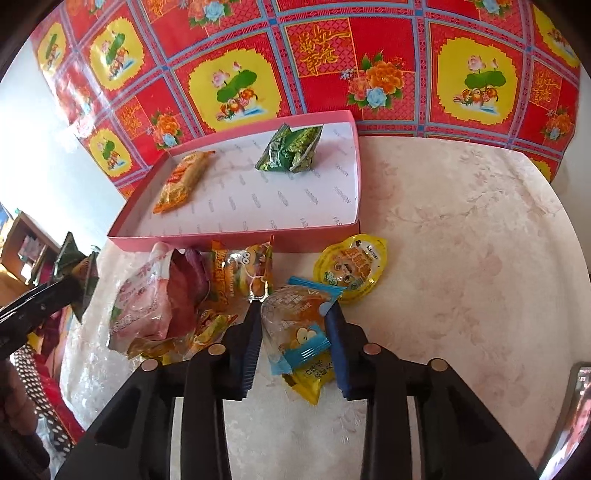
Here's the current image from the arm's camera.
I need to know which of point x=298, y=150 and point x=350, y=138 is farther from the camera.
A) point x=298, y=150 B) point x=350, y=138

B)

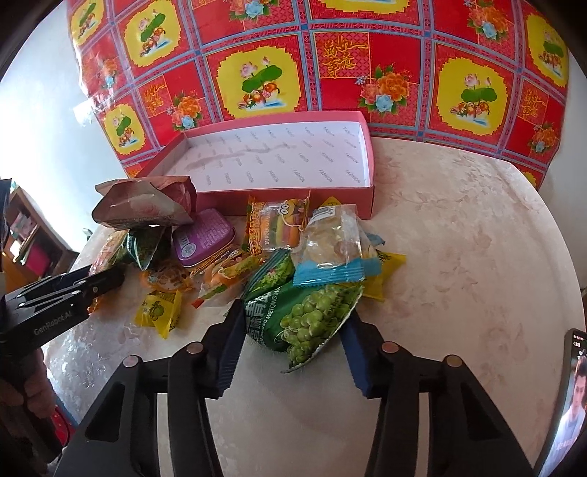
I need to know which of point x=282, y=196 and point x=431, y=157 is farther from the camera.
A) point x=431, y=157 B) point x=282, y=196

A)

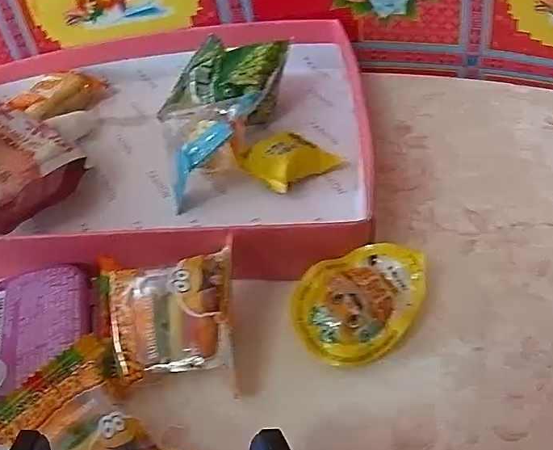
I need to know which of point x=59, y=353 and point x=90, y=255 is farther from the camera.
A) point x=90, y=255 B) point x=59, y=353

A)

